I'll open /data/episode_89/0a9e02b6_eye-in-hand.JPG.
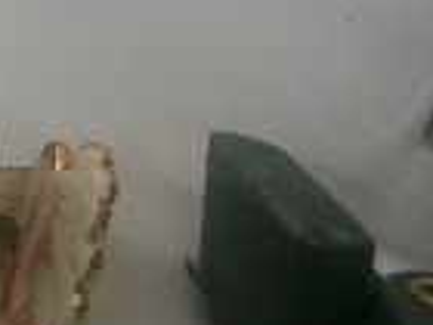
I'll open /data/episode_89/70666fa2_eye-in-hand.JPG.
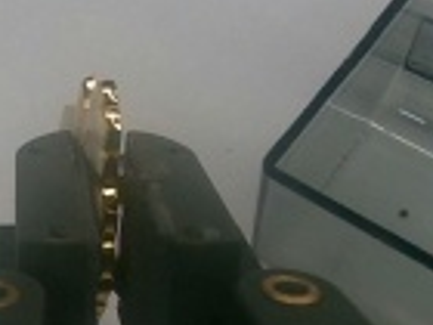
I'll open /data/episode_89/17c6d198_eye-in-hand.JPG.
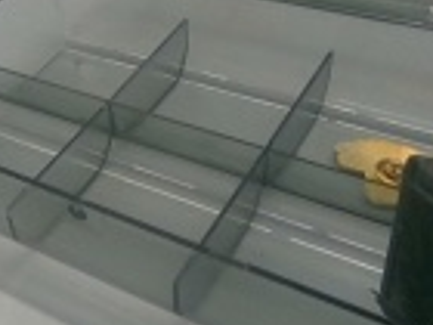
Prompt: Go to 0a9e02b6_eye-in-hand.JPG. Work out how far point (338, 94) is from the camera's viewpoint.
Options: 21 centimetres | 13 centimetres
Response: 13 centimetres

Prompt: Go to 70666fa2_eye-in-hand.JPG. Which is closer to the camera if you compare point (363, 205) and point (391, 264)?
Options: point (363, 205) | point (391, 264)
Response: point (391, 264)

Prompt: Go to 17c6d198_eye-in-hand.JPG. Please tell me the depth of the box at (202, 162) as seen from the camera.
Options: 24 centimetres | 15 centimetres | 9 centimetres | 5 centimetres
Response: 24 centimetres

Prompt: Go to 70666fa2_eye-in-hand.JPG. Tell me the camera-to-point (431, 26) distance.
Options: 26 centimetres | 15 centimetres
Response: 15 centimetres

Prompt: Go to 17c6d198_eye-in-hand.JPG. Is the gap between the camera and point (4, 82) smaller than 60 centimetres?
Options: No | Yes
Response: Yes

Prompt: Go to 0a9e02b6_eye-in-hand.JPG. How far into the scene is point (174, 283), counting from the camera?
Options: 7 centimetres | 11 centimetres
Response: 11 centimetres

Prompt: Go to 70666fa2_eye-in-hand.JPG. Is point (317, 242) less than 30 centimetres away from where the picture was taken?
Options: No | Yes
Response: Yes

